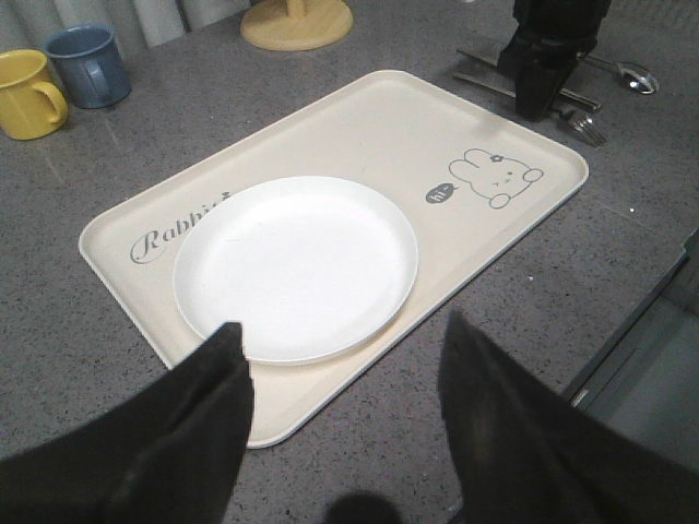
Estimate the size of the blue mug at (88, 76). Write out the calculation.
Physical size ≈ 9.3 cm
Edges: (74, 26), (98, 107)
Size in the image = √((98 − 74)² + (107 − 26)²) = 84 px
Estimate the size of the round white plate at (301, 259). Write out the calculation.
Physical size ≈ 18.0 cm
Edges: (174, 270), (416, 270)
Size in the image = 416 − 174 = 242 px
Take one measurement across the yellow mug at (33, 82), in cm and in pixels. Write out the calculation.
Physical size ≈ 9.0 cm
Edges: (33, 50), (33, 138)
Size in the image = 138 − 50 = 88 px
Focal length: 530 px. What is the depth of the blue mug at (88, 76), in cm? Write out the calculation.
Distance = focal length × physical size ÷ size in the image = 530 × 9.3 ÷ 84 = 58.7 cm
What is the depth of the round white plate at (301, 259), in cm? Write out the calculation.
Distance = focal length × physical size ÷ size in the image = 530 × 18.0 ÷ 242 = 39.4 cm
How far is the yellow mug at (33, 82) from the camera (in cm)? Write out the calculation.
Distance = focal length × physical size ÷ size in the image = 530 × 9.0 ÷ 88 = 54.2 cm
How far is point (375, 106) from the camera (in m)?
0.570
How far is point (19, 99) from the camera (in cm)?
53.9
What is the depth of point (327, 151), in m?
0.522
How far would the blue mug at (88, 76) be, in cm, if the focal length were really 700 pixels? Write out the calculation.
Distance = focal length × physical size ÷ size in the image = 700 × 9.3 ÷ 84 = 77.5 cm
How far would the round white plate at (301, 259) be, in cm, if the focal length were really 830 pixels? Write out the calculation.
Distance = focal length × physical size ÷ size in the image = 830 × 18.0 ÷ 242 = 61.7 cm
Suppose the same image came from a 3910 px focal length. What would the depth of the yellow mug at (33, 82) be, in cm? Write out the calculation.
Distance = focal length × physical size ÷ size in the image = 3910 × 9.0 ÷ 88 = 399.9 cm
